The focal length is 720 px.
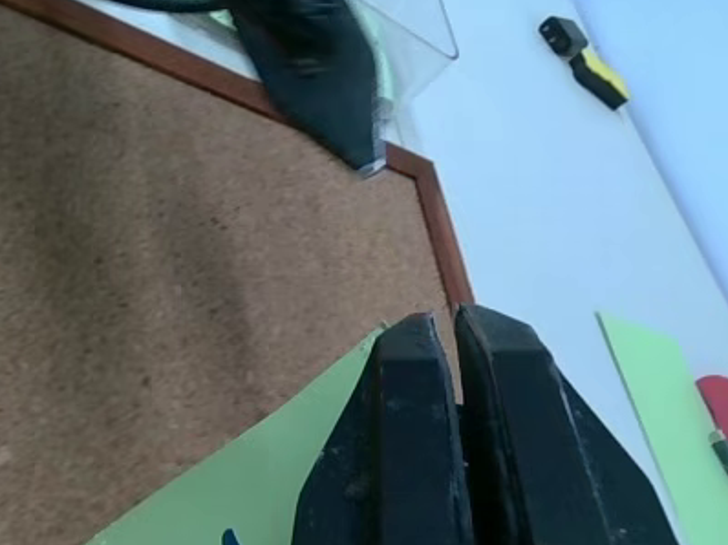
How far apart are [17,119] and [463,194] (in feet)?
0.841

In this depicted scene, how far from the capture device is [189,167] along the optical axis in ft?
0.861

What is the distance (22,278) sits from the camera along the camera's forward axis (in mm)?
195

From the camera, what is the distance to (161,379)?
0.680 feet

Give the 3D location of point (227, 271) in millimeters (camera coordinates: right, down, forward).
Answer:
(-46, 0, 247)

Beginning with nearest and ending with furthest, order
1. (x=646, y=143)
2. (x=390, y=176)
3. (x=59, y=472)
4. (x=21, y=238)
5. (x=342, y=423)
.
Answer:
(x=342, y=423) < (x=59, y=472) < (x=21, y=238) < (x=390, y=176) < (x=646, y=143)

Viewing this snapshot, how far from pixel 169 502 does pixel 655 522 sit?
10.3cm

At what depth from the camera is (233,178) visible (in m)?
0.276

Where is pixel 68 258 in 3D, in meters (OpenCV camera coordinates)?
(-0.085, -0.004, 0.208)

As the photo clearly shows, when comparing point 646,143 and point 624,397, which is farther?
point 646,143

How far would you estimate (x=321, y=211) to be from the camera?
301 mm

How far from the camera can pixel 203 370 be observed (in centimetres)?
21.9

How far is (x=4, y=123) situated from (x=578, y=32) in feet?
2.066

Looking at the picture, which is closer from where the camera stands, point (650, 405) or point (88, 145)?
point (88, 145)

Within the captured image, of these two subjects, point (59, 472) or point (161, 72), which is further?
point (161, 72)

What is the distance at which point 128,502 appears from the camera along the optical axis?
0.598 feet

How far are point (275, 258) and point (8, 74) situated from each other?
10.6 centimetres

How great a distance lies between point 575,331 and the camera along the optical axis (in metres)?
0.424

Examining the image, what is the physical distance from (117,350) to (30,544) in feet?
0.186

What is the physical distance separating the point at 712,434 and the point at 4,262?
17.31 inches

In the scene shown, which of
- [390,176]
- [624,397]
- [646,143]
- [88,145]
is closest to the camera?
[88,145]

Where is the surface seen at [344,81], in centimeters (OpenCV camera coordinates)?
(-0.4, -3.7, 14.0)

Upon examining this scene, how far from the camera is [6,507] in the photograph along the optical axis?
0.163m
